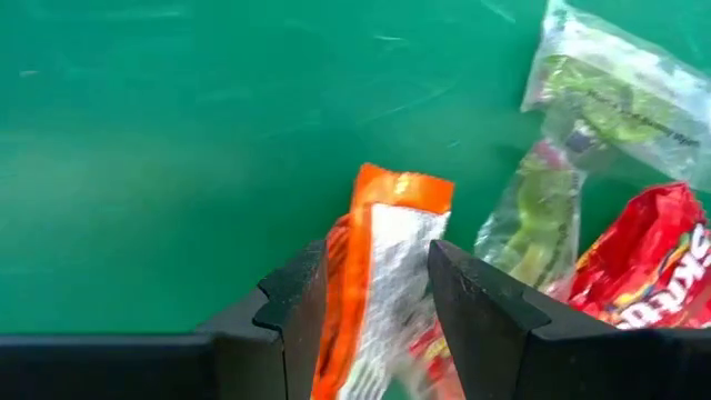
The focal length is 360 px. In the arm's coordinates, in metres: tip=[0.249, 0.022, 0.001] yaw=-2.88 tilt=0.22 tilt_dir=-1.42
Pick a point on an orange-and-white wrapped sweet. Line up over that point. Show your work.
Orange-and-white wrapped sweet: pixel (382, 282)
Where the gripper would land: (388, 259)
Error right in the picture ~ -0.002 m
Error up in the picture ~ -0.006 m
Picture right, in the arm's axes = (cos(yaw), sin(yaw)) = (cos(-2.88), sin(-2.88)) = (-0.966, -0.259)
Picture up, in the arm's axes = (-sin(yaw), cos(yaw)) = (0.259, -0.966)
Move = error right * picture right + error up * picture up = -0.002 * (-0.966, -0.259) + (-0.006) * (0.259, -0.966) = (0.000, 0.006) m
Target = tip + move = (0.249, 0.022) + (0.000, 0.006) = (0.249, 0.028) m
Length of the move = sqrt(0.000**2 + 0.006**2) = 0.006 m
Lined up before the move (within 0.02 m)? 0.006 < 0.02, so yes
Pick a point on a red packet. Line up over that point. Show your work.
Red packet: pixel (643, 261)
Where the gripper would land: (388, 259)
Error right in the picture ~ 0.079 m
Error up in the picture ~ -0.002 m
Picture right, in the arm's axes = (cos(yaw), sin(yaw)) = (cos(-2.88), sin(-2.88)) = (-0.966, -0.259)
Picture up, in the arm's axes = (-sin(yaw), cos(yaw)) = (0.259, -0.966)
Move = error right * picture right + error up * picture up = 0.079 * (-0.966, -0.259) + (-0.002) * (0.259, -0.966) = (-0.077, -0.019) m
Target = tip + move = (0.249, 0.022) + (-0.077, -0.019) = (0.172, 0.003) m
Length of the move = sqrt((-0.077)**2 + (-0.019)**2) = 0.079 m
Lined up before the move (within 0.02 m)? 0.079 >= 0.02, so no
